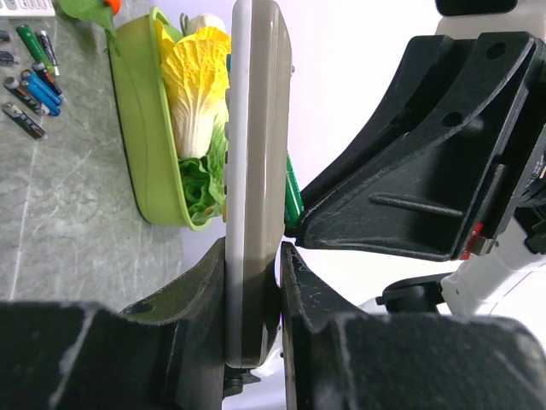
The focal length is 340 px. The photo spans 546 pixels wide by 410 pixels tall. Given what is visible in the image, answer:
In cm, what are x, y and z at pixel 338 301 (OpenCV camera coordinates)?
(1.6, 2.3, 8.1)

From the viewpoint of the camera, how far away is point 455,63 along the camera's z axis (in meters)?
0.158

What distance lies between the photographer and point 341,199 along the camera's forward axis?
13.2 cm

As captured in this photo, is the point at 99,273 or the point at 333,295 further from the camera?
the point at 99,273

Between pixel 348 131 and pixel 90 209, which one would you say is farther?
pixel 348 131

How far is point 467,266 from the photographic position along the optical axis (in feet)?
1.218

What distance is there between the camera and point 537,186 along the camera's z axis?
0.609 feet

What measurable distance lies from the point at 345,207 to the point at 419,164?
0.039m

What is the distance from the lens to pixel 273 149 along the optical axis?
0.372 feet

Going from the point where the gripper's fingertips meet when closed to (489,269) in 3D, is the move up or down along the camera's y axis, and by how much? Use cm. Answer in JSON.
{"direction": "down", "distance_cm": 4.5}

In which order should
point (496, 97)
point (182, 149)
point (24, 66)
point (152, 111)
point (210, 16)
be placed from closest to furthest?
1. point (496, 97)
2. point (24, 66)
3. point (152, 111)
4. point (182, 149)
5. point (210, 16)

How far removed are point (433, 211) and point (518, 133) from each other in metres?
0.048

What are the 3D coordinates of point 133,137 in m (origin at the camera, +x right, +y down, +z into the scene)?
(-0.203, -0.102, 0.488)

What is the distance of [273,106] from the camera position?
0.108m

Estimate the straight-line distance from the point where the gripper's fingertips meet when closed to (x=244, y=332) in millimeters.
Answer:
45

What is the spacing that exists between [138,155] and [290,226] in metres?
0.417

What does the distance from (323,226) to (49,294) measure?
27.8cm

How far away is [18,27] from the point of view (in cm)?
29.7

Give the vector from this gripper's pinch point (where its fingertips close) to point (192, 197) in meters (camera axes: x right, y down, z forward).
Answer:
(-0.120, -0.033, 0.380)

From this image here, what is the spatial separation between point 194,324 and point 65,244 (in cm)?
31.5

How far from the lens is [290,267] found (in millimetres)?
107

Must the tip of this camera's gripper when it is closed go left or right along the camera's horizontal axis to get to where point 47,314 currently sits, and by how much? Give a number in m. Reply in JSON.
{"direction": "left", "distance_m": 0.017}

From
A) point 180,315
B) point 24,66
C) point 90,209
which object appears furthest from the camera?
point 90,209

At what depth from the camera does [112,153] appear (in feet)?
1.491

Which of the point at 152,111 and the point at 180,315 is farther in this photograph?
the point at 152,111

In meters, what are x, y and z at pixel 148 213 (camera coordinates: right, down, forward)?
(-0.190, 0.011, 0.515)

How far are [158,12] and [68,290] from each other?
1.344ft
